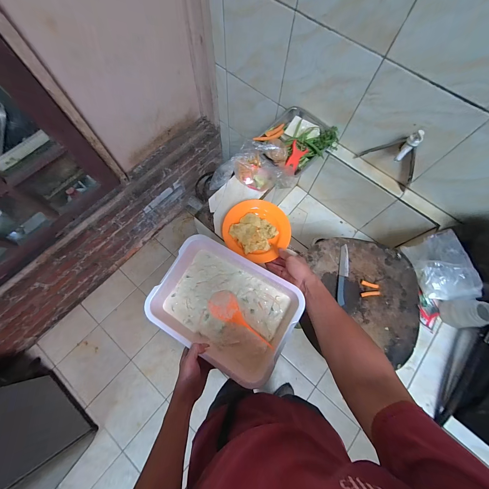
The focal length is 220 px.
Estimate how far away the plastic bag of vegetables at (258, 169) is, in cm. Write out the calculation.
Edges: (210, 181), (297, 179)
Physical size ≈ 29.5 cm
Apparent size = √((297 − 210)² + (181 − 179)²) = 87 px
Depth = focal length × physical size ÷ apparent size = 220 × 29.5 ÷ 87 = 74.6 cm
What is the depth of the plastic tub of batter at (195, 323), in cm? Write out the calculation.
Edges: (164, 275), (284, 345)
Physical size ≈ 33.9 cm
Apparent size = √((284 − 164)² + (345 − 275)²) = 139 px
Depth = focal length × physical size ÷ apparent size = 220 × 33.9 ÷ 139 = 53.7 cm
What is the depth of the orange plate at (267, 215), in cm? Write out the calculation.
Edges: (221, 231), (291, 231)
Physical size ≈ 22.3 cm
Apparent size = 291 − 221 = 70 px
Depth = focal length × physical size ÷ apparent size = 220 × 22.3 ÷ 70 = 70.1 cm
